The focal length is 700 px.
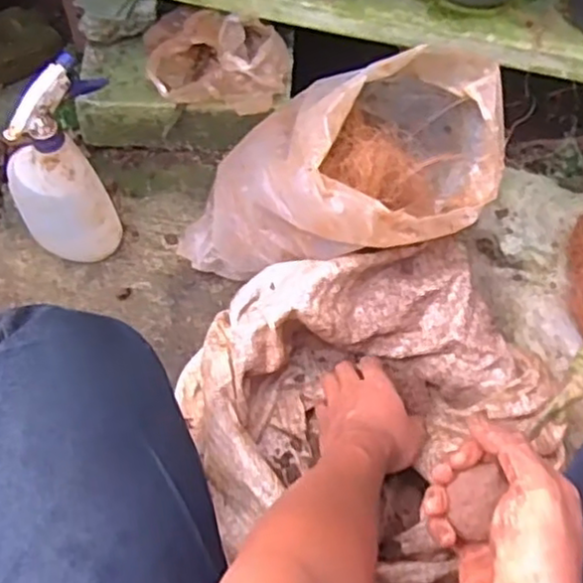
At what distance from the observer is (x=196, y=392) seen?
72.2 centimetres

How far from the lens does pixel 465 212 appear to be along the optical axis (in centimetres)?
68.2

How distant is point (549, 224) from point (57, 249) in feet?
1.960

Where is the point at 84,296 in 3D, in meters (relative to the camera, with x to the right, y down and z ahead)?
(-0.243, 0.006, 0.810)

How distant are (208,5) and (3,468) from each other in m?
0.615

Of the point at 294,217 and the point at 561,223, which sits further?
the point at 561,223

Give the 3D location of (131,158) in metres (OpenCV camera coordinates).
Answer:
(-0.206, -0.171, 0.891)

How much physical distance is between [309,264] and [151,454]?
0.290 meters

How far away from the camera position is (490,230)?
2.869 ft

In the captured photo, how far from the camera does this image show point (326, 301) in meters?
0.684

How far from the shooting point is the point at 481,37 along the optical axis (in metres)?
0.801

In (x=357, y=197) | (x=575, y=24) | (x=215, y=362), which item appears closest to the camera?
(x=357, y=197)

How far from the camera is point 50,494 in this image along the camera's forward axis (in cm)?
41.4

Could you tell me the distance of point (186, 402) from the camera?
2.359ft

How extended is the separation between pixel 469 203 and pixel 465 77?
11.7 centimetres

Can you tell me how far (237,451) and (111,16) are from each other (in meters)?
0.541

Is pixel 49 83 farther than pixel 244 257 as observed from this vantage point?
No

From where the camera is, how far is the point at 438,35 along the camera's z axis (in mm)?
808

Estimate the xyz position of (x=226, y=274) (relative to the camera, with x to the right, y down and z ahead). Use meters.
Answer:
(-0.075, -0.019, 0.801)

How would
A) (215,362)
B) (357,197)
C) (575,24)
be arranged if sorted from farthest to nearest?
(575,24)
(215,362)
(357,197)

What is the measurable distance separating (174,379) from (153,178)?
0.906 ft

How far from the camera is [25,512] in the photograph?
1.330ft

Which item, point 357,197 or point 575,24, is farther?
point 575,24
